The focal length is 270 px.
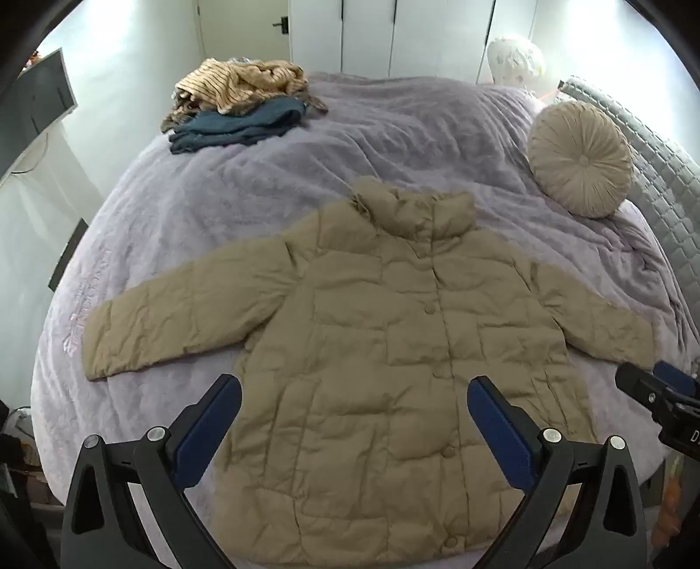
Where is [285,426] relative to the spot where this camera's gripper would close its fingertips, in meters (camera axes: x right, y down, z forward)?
(-0.077, 0.114, 0.152)

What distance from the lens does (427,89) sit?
64.2 centimetres

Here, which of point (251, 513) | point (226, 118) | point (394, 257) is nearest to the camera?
point (251, 513)

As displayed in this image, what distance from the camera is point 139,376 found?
0.338m

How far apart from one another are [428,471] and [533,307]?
0.292 meters

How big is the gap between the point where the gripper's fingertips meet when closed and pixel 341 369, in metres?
0.193

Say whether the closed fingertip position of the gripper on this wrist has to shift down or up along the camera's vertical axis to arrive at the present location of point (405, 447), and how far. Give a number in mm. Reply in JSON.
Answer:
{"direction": "down", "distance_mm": 130}

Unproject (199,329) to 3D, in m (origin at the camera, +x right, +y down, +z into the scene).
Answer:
(-0.233, 0.047, 0.365)

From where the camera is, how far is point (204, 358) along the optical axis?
1.177 ft

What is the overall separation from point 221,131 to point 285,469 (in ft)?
3.065

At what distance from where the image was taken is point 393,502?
22.4 cm

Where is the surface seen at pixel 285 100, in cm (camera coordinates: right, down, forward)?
(-23.4, -69.3, 74.1)

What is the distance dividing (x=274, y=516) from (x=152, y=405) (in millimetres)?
261

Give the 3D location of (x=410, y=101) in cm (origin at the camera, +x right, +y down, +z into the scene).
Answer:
(18.1, -61.2, 66.4)

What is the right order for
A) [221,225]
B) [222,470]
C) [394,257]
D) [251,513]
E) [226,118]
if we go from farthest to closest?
[226,118]
[221,225]
[394,257]
[222,470]
[251,513]

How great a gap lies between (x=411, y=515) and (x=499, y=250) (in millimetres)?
454

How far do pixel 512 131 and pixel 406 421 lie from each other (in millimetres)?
929

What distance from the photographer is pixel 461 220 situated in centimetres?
45.4

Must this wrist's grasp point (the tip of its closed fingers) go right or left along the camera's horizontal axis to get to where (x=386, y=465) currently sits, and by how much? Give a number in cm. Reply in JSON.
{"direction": "right", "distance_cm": 3.8}

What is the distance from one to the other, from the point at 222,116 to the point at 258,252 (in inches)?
28.09

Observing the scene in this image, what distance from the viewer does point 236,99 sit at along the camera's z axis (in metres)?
0.720

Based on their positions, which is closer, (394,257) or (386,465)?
(386,465)

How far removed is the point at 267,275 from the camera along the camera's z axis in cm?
40.7

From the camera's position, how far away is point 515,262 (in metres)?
0.439

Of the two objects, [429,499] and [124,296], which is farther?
[124,296]

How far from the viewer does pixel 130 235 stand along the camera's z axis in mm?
510

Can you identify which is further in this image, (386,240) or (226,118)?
(226,118)
